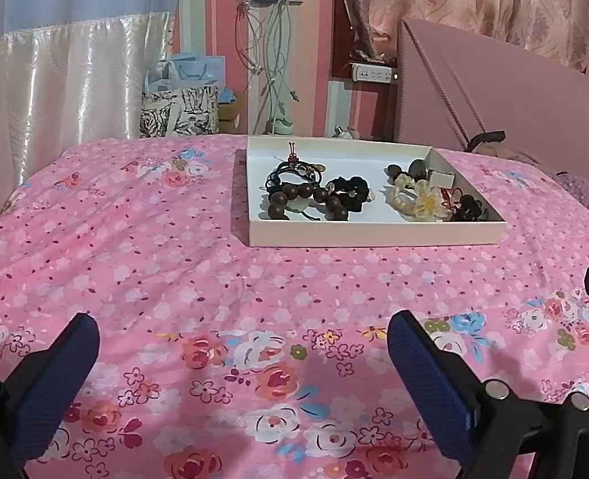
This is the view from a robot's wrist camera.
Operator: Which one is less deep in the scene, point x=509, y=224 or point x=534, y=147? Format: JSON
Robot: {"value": "point x=509, y=224"}
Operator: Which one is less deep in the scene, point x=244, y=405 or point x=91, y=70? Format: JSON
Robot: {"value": "point x=244, y=405"}
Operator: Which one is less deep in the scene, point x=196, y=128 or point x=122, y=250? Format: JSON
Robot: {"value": "point x=122, y=250"}
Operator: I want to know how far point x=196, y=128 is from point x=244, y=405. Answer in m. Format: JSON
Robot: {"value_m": 0.748}
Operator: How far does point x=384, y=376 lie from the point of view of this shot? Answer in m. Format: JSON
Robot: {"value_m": 0.254}
